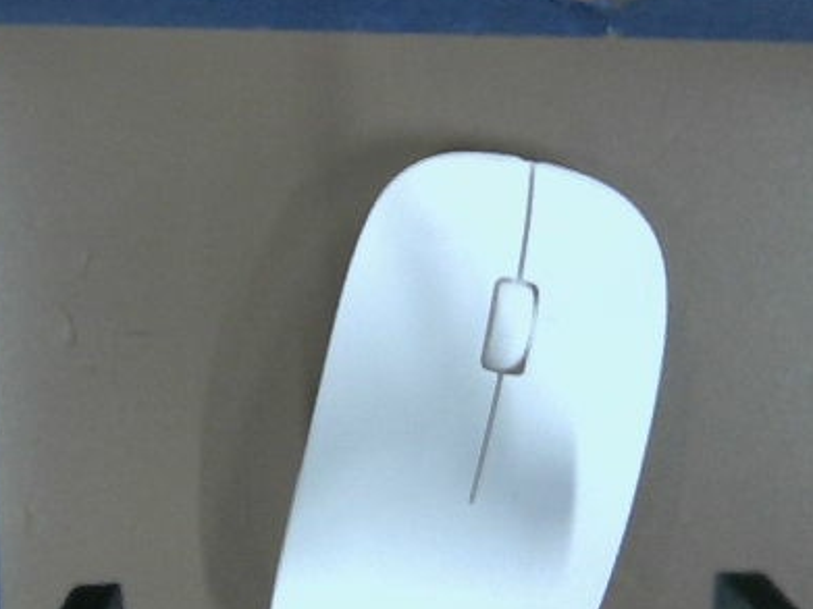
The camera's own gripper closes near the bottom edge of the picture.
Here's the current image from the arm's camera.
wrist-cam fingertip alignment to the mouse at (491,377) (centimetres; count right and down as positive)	(1, -4)
